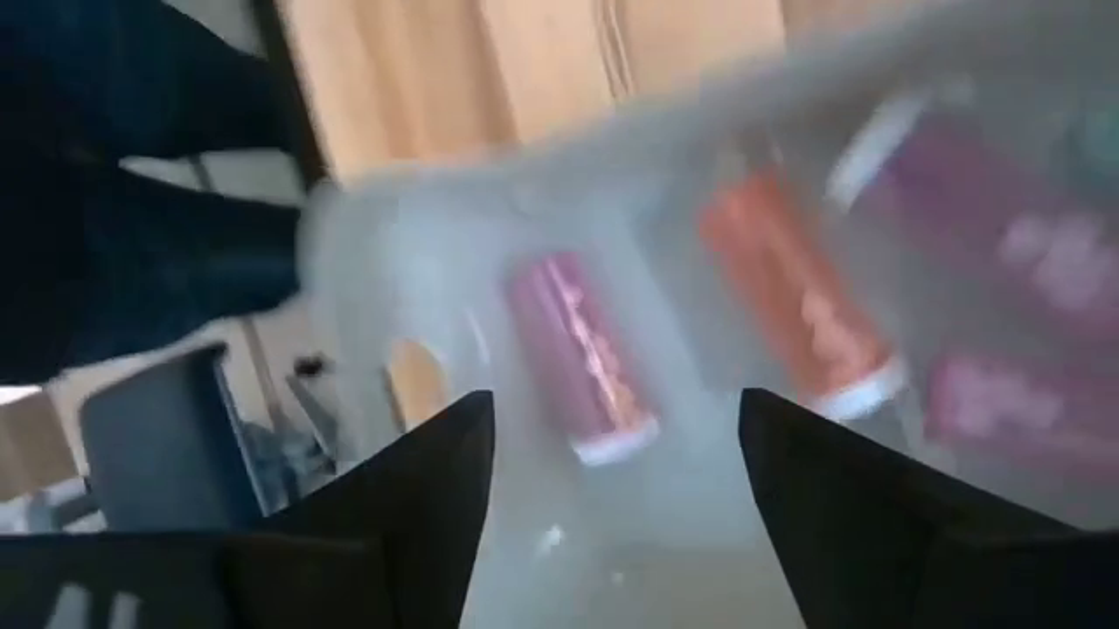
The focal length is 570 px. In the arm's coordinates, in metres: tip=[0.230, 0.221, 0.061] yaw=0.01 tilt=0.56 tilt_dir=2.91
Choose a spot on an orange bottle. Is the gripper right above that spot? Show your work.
Orange bottle: at (826, 341)
Going straight down, the gripper lands at: (731, 330)
Offset right in the image ≈ 0.026 m
Offset up in the image ≈ 0.001 m
Image right, in the arm's axes = (cos(yaw), sin(yaw)) = (cos(0.01), sin(0.01)) = (1.000, 0.010)
Image up, in the arm's axes = (-sin(yaw), cos(yaw)) = (-0.010, 1.000)
Move = offset right × image right + offset up × image up = 0.026 × (1.000, 0.010) + 0.001 × (-0.010, 1.000) = (0.026, 0.001) m
Goal = tip + move = (0.230, 0.221) + (0.026, 0.001) = (0.256, 0.222) m
Distance to move = √(0.026² + 0.001²) = 0.026 m
Lined up (within 0.02 m)? 0.026 ≥ 0.02, so no
